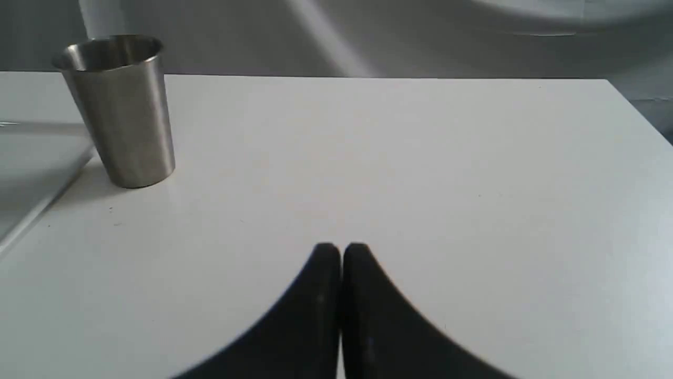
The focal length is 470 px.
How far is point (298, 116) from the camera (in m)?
0.589
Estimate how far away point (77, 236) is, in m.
0.392
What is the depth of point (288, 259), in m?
0.374
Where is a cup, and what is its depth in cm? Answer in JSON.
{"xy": [121, 110], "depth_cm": 40.2}
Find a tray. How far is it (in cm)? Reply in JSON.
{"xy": [32, 179], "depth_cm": 45.8}
